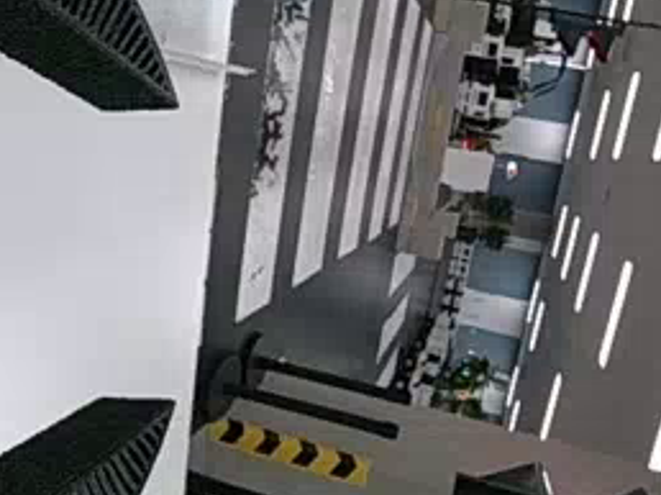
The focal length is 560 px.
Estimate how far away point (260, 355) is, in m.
3.13
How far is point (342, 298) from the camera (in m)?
4.76
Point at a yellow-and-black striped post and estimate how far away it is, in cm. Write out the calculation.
Pixel: (342, 468)
Edges: (212, 427), (366, 474)
Span in pixels = sqrt((366 - 212)^2 + (474 - 427)^2) = 161 px
Real span: about 78.0 cm
Distance from the camera = focal length * real span / span in pixels = 560 * 78.0 / 161 = 271.3 cm
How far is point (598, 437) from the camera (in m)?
5.86
